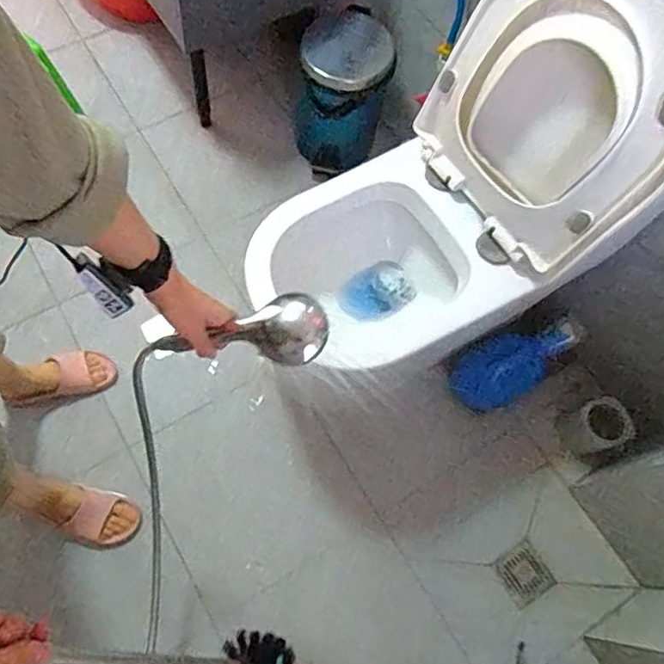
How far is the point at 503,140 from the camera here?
95.8 cm

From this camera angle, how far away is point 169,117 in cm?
162.4

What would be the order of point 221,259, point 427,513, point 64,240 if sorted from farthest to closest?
point 221,259
point 427,513
point 64,240

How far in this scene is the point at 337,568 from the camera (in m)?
1.249

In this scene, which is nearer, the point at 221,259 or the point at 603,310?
the point at 603,310

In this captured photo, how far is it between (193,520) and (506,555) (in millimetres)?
669

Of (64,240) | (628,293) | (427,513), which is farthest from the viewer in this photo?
(427,513)

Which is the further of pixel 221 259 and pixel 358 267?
pixel 221 259

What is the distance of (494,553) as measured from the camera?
128.8 centimetres

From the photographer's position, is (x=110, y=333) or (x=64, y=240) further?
(x=110, y=333)

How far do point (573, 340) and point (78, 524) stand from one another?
1.096 m

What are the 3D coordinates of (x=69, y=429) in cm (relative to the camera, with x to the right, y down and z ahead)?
(-57.7, 21.3, 123.2)

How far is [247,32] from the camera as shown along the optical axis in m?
1.517

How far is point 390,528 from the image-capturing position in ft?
4.241

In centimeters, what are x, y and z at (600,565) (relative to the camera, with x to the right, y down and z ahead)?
(55.6, 48.6, 128.8)

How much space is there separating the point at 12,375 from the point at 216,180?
0.748m

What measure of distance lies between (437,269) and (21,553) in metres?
1.026

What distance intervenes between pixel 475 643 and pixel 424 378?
539 millimetres

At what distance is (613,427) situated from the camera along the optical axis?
1271 millimetres

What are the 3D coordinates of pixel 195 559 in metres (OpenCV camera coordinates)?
(-0.285, 0.470, 1.197)

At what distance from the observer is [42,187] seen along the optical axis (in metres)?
0.410

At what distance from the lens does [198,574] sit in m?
1.184

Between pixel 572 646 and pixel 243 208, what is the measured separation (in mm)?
1250
